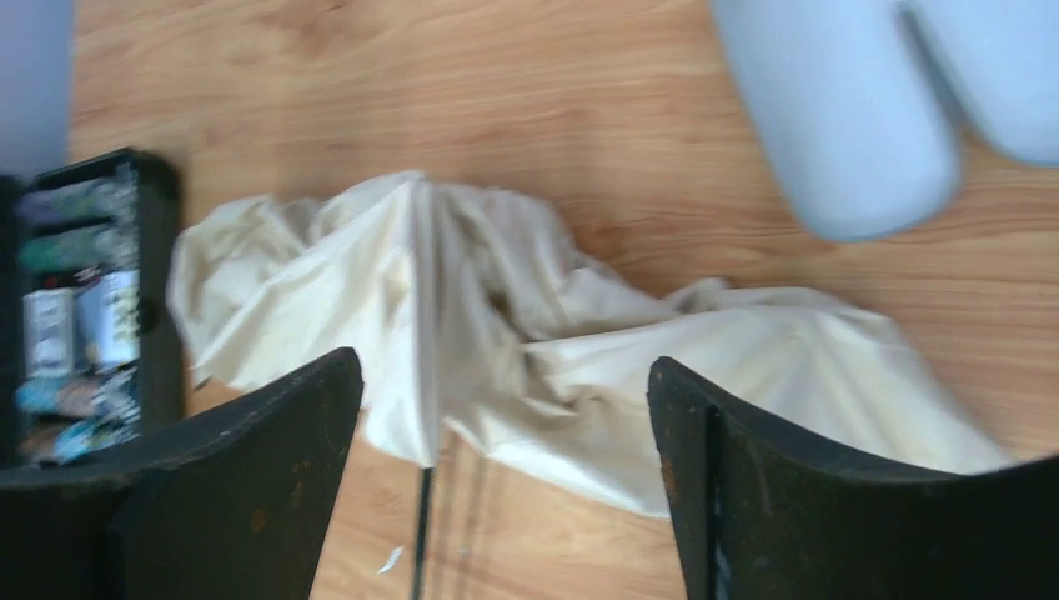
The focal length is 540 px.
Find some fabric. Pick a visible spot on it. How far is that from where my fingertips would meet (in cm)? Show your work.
Where the fingertips would meet: pixel (502, 362), depth ≈ 14.9 cm
Fabric: pixel (431, 274), depth ≈ 26.2 cm
Ahead = object depth - fingertip depth = 26.2 - 14.9 = 11.3 cm
Right of the fingertips ≈ -3.9 cm
Down from the fingertips ≈ -2.9 cm
Total distance = sqrt(ahead^2 + right^2 + down^2) = sqrt(11.3^2 + (-3.9)^2 + (-2.9)^2) = 12.3 cm
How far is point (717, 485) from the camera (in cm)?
9.4
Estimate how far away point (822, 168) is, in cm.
26.8
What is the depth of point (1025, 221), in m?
0.254
